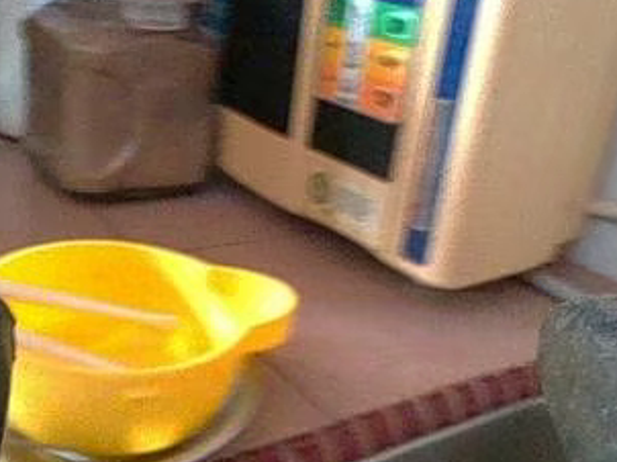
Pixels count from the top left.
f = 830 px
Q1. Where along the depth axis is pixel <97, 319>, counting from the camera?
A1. Looks like 338 millimetres.

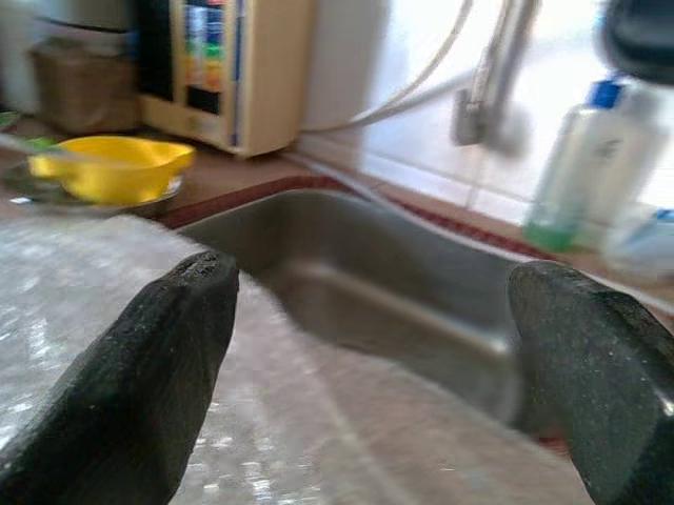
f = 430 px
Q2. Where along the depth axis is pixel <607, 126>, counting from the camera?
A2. Looks like 460 millimetres.

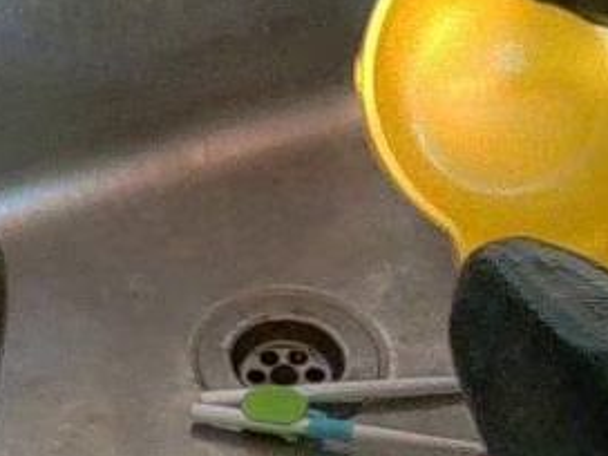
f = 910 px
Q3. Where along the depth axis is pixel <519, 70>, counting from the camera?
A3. Looks like 303 millimetres.

